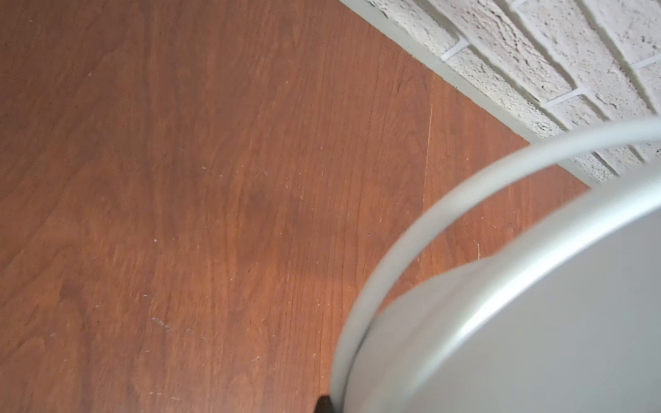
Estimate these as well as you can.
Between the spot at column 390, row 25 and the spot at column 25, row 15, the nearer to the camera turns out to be the spot at column 25, row 15.
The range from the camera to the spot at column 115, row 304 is 17.4 centimetres.
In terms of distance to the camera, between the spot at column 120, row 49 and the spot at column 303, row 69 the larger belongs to the spot at column 303, row 69.
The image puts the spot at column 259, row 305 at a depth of 21.5 centimetres.
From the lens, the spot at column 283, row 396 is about 21.5 centimetres away.
